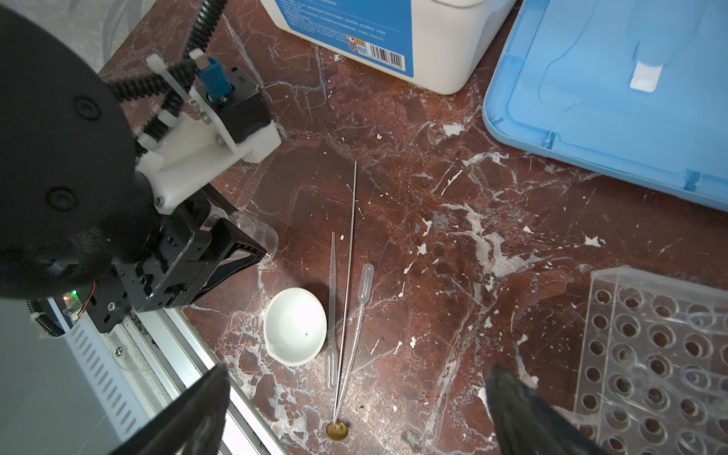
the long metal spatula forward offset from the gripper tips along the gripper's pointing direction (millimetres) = 146
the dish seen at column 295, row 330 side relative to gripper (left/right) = left
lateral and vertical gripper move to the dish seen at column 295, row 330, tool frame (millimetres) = 57 left / 113 down
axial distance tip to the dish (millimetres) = 125
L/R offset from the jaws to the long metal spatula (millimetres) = 3 left
